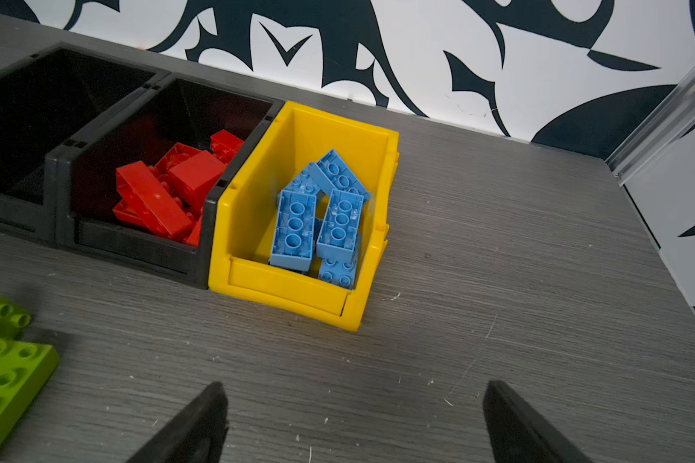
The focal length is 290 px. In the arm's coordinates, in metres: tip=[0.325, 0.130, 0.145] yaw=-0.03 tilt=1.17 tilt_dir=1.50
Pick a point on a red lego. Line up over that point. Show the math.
Red lego: pixel (141, 190)
Going straight down, the gripper lands at: (337, 446)
Error right in the picture: about -0.164 m
Error up in the picture: about 0.150 m
Picture right, in the arm's axes = (cos(yaw), sin(yaw)) = (cos(-0.03), sin(-0.03)) = (1.000, -0.030)
Picture up, in the arm's axes = (-sin(yaw), cos(yaw)) = (0.030, 1.000)
Move = error right * picture right + error up * picture up = -0.164 * (1.000, -0.030) + 0.150 * (0.030, 1.000) = (-0.160, 0.155) m
Target = tip + move = (0.325, 0.130) + (-0.160, 0.155) = (0.165, 0.285) m
Distance to move = sqrt((-0.160)^2 + 0.155^2) = 0.223 m
Lined up already (within 0.02 m)? 0.223 >= 0.02, so no
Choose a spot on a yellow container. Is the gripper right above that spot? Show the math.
Yellow container: pixel (306, 132)
Going straight down, the gripper lands at: (337, 446)
Error right in the picture: about -0.044 m
Error up in the picture: about 0.246 m
Picture right, in the arm's axes = (cos(yaw), sin(yaw)) = (cos(-0.03), sin(-0.03)) = (1.000, -0.030)
Picture up, in the arm's axes = (-sin(yaw), cos(yaw)) = (0.030, 1.000)
Move = error right * picture right + error up * picture up = -0.044 * (1.000, -0.030) + 0.246 * (0.030, 1.000) = (-0.037, 0.247) m
Target = tip + move = (0.325, 0.130) + (-0.037, 0.247) = (0.288, 0.377) m
Distance to move = sqrt((-0.037)^2 + 0.247^2) = 0.250 m
Lined up (within 0.02 m)? 0.250 >= 0.02, so no
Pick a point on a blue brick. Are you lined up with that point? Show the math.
Blue brick: pixel (329, 171)
Going straight down, the gripper lands at: (337, 446)
Error right in the picture: about -0.018 m
Error up in the picture: about 0.212 m
Picture right, in the arm's axes = (cos(yaw), sin(yaw)) = (cos(-0.03), sin(-0.03)) = (1.000, -0.030)
Picture up, in the arm's axes = (-sin(yaw), cos(yaw)) = (0.030, 1.000)
Move = error right * picture right + error up * picture up = -0.018 * (1.000, -0.030) + 0.212 * (0.030, 1.000) = (-0.012, 0.213) m
Target = tip + move = (0.325, 0.130) + (-0.012, 0.213) = (0.313, 0.343) m
Distance to move = sqrt((-0.012)^2 + 0.213^2) = 0.213 m
Lined up (within 0.02 m)? 0.213 >= 0.02, so no
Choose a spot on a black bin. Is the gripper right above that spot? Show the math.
Black bin: pixel (184, 109)
Going straight down, the gripper lands at: (337, 446)
Error right in the picture: about -0.178 m
Error up in the picture: about 0.276 m
Picture right, in the arm's axes = (cos(yaw), sin(yaw)) = (cos(-0.03), sin(-0.03)) = (1.000, -0.030)
Picture up, in the arm's axes = (-sin(yaw), cos(yaw)) = (0.030, 1.000)
Move = error right * picture right + error up * picture up = -0.178 * (1.000, -0.030) + 0.276 * (0.030, 1.000) = (-0.170, 0.281) m
Target = tip + move = (0.325, 0.130) + (-0.170, 0.281) = (0.155, 0.411) m
Distance to move = sqrt((-0.170)^2 + 0.281^2) = 0.328 m
Lined up (within 0.02 m)? 0.328 >= 0.02, so no
